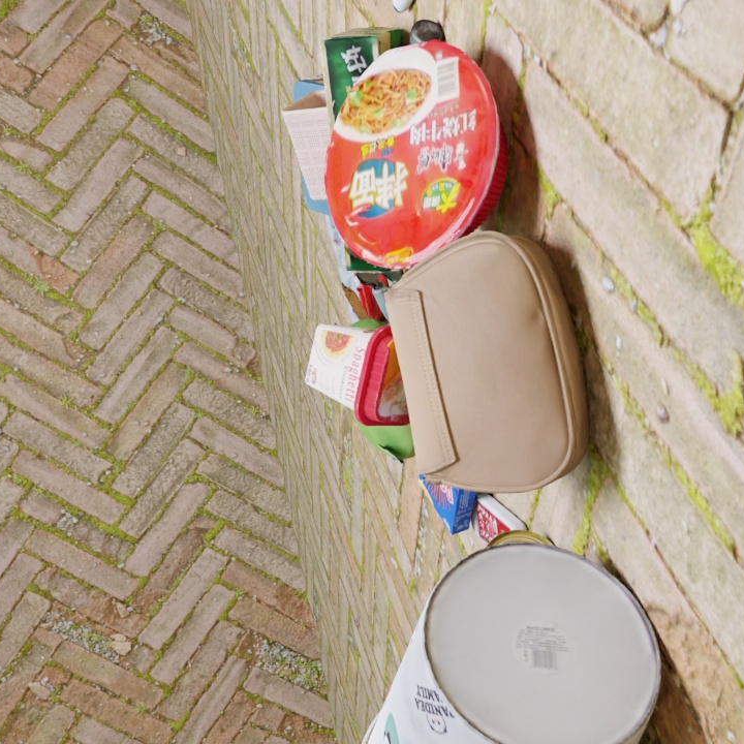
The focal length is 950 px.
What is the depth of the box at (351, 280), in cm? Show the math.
Endpoints: (324, 215), (378, 324)
Real span ~ 17.1 cm
Span in pixels = sqrt((378 - 324)**2 + (324 - 215)**2) = 122 px
Depth = focal length * real span / span in pixels = 950 * 17.1 / 122 = 133.2 cm
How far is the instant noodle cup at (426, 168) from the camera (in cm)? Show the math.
Endpoints: (413, 43), (412, 266)
Real span ~ 19.2 cm
Span in pixels = sqrt((413 - 412)**2 + (266 - 43)**2) = 223 px
Depth = focal length * real span / span in pixels = 950 * 19.2 / 223 = 81.8 cm
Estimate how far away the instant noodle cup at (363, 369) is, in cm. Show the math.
Endpoints: (305, 378), (401, 378)
Real span ~ 11.3 cm
Span in pixels = 401 - 305 = 96 px
Depth = focal length * real span / span in pixels = 950 * 11.3 / 96 = 111.8 cm
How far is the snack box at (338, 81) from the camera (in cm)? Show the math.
Endpoints: (365, 27), (365, 270)
Real span ~ 25.6 cm
Span in pixels = 270 - 27 = 243 px
Depth = focal length * real span / span in pixels = 950 * 25.6 / 243 = 100.1 cm
